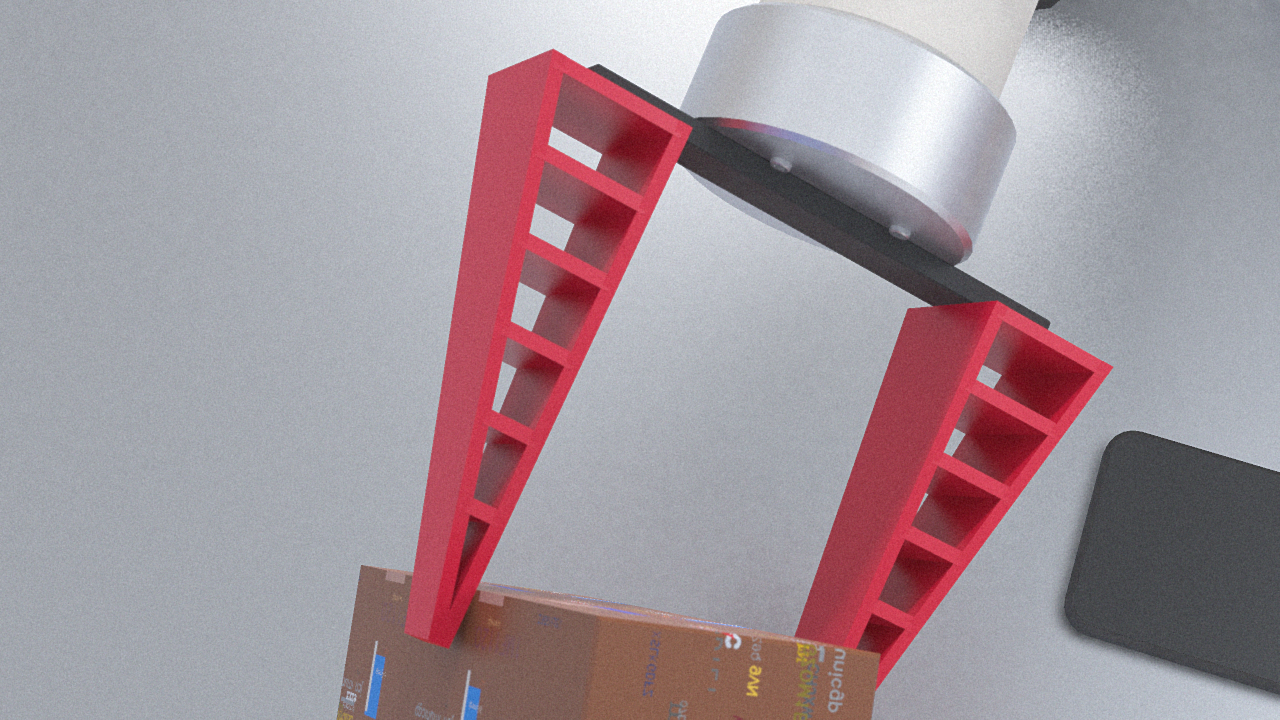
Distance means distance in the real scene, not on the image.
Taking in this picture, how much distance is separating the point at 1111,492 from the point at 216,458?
0.299 meters

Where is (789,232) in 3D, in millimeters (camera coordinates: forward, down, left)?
(541, -32, -37)

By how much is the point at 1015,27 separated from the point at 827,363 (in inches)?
10.00

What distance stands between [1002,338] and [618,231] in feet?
0.341

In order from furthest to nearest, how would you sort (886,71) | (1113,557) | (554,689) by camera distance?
1. (1113,557)
2. (886,71)
3. (554,689)

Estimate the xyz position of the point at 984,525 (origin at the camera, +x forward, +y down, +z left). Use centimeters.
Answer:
(50.6, 3.8, -8.0)

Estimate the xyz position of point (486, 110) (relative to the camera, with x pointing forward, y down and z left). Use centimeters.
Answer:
(49.3, -5.6, 3.5)

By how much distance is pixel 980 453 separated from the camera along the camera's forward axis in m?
0.531

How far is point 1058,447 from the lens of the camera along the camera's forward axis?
73.3 centimetres

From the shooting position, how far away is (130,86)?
0.781 m

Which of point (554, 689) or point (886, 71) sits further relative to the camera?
point (886, 71)

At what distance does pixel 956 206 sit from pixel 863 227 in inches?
1.06

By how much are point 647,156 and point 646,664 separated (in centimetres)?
12.6

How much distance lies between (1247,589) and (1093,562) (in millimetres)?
50

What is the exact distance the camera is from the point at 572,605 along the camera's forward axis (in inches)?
17.62

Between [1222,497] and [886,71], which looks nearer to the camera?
[886,71]

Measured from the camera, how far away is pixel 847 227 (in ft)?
1.643

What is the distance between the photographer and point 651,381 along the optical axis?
2.436 feet

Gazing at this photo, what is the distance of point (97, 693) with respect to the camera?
2.333 feet

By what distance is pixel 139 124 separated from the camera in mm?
776

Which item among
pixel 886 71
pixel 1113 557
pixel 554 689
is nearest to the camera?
pixel 554 689

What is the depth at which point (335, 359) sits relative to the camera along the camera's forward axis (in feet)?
2.450
